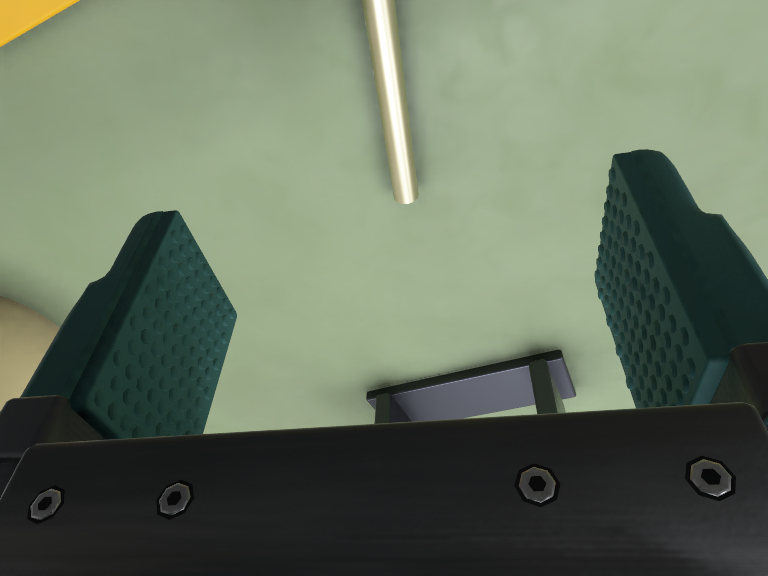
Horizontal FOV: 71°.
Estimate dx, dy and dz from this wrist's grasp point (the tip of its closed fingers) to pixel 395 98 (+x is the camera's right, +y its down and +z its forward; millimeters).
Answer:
(2, -66, 88)

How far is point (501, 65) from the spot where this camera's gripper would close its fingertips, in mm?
127

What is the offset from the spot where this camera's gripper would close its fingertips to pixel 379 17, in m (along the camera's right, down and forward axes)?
(-0.004, -0.088, 0.065)

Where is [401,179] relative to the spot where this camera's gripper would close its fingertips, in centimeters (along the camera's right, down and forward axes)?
(0.5, -3.9, 11.6)

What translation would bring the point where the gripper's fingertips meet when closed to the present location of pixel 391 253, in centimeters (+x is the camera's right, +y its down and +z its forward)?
(0.1, -0.9, 16.5)

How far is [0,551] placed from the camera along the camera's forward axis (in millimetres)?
66

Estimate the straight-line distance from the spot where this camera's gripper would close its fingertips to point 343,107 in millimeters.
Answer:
126

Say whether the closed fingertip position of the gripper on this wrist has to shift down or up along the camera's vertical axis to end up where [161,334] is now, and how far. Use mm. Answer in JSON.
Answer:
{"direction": "down", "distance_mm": 20}

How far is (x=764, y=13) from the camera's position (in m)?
0.201

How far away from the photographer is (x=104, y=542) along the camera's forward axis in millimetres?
64

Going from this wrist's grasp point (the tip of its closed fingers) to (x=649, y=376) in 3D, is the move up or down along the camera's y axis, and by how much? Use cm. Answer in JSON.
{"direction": "down", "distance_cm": 2.6}

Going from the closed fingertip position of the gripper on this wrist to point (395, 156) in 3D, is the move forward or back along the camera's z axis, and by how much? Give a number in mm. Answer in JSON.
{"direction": "forward", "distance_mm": 107}

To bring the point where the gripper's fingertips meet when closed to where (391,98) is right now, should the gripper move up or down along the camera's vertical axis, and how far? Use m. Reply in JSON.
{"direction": "up", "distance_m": 0.066}

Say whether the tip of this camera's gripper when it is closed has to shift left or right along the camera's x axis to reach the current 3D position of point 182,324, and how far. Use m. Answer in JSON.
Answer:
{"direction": "left", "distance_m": 0.048}

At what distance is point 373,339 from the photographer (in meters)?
0.351

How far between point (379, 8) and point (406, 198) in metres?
0.084

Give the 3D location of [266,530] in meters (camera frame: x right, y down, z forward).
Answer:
(-0.013, 0.028, 0.062)

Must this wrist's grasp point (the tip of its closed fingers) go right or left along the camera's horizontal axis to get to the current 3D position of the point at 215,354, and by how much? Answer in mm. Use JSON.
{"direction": "left", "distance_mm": 45}
